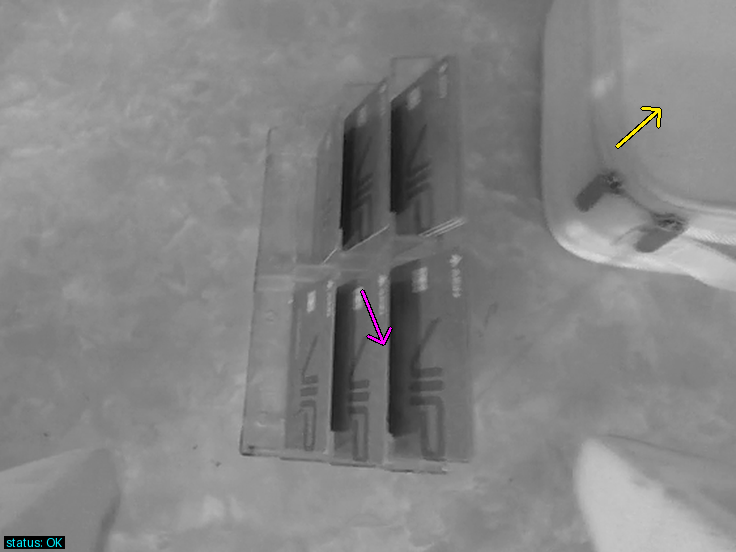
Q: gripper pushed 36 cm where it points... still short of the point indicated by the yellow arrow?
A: No
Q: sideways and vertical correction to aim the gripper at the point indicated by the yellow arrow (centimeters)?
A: To line the gripper up with the point indicated by the yellow arrow, it should move 16.0 cm right and 3.8 cm up.
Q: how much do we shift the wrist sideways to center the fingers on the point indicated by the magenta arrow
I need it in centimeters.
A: The off-center distance of the point indicated by the magenta arrow from the gripper centerline is 1.9 cm right.
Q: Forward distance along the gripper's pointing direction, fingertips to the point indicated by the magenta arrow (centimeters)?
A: Ignoring sideways offset, the point indicated by the magenta arrow is ahead of the fingertips along the tool axis by 11.8 cm.
